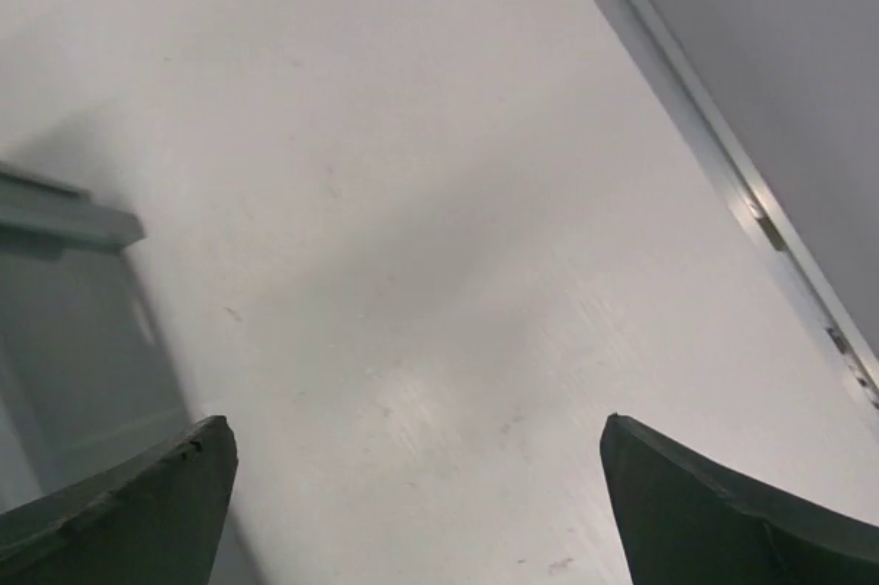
The rail at pixel (799, 269) sideways from the fingers: how far?
1: right 22.1cm
2: left 22.1cm
Answer: 1
Please estimate how far the rail at pixel (799, 269) lies ahead of the gripper tips along its pointing axis.
1: 41.0cm
2: 4.0cm
3: 18.9cm
4: 8.7cm
Answer: 3
